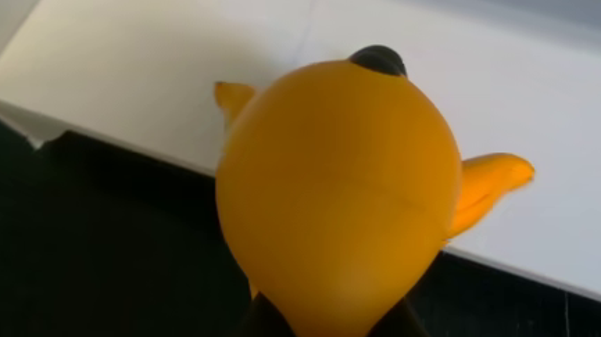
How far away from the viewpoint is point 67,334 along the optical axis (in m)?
0.287

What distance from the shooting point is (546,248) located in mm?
214

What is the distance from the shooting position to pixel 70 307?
11.53 inches

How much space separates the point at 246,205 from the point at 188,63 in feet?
0.630

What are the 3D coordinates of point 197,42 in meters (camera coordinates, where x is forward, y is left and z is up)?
(0.257, 0.059, 0.073)

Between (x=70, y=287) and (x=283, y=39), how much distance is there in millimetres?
210

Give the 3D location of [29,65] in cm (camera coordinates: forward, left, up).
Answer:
(25.1, 15.3, 5.8)

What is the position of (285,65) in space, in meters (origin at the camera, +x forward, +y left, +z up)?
(0.250, 0.009, 0.058)

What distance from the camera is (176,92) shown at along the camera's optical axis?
24.4cm

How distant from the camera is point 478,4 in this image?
266 mm

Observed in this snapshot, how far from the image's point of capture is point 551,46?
0.255 metres

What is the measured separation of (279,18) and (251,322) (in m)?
0.221

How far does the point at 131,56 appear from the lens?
9.96 inches

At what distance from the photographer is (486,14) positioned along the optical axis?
0.264m

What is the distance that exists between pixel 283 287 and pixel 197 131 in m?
0.173

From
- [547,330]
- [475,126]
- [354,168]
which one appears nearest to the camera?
[354,168]

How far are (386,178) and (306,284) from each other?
22mm

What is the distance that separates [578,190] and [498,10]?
0.381 ft

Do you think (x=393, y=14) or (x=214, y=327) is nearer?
(x=393, y=14)

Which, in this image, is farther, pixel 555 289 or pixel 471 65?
pixel 555 289

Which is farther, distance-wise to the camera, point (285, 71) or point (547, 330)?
point (547, 330)

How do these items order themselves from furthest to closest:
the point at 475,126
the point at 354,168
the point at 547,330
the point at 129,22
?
the point at 547,330
the point at 129,22
the point at 475,126
the point at 354,168

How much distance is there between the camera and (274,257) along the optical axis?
0.076m
